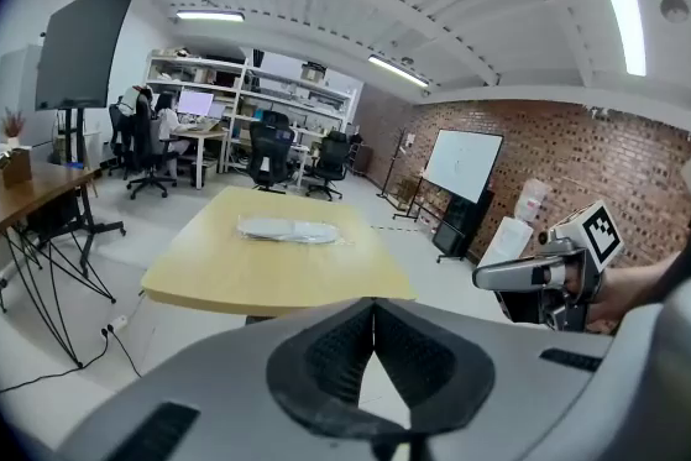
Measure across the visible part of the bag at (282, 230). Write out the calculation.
Actual size ≈ 30.3 cm
Edge pixels: (237, 226), (337, 235)
Size in pixels = √((337 − 237)² + (235 − 226)²) = 100 px
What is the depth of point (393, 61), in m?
3.170
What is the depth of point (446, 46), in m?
1.929
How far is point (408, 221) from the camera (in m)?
3.350
